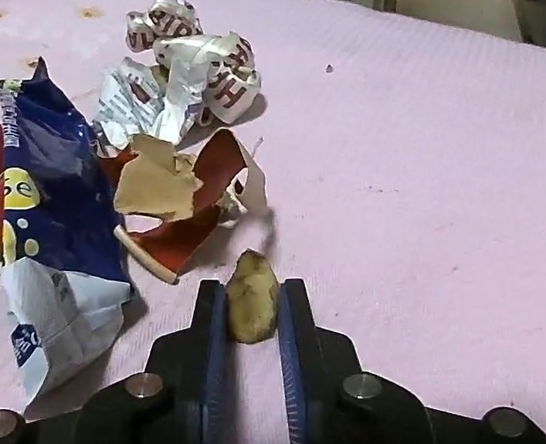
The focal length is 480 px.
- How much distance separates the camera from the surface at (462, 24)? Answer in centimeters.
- approximately 115.4 centimeters
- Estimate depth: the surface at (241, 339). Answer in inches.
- approximately 4.5 inches
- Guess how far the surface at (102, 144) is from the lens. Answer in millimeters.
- approximately 163 millimeters
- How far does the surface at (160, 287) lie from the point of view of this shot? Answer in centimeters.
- approximately 12.7 centimeters
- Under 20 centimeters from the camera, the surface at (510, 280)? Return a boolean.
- true
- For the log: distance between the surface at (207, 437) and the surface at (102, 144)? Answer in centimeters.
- approximately 12.2 centimeters
